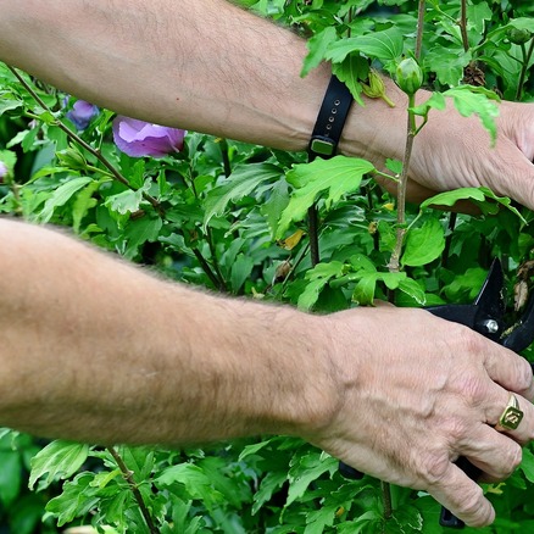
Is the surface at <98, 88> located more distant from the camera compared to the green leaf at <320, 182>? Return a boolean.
True
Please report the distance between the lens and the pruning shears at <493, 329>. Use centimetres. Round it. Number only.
129
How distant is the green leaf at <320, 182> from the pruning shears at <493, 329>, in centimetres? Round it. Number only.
18
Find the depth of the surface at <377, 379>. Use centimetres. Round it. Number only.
122
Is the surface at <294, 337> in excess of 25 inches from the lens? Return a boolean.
True
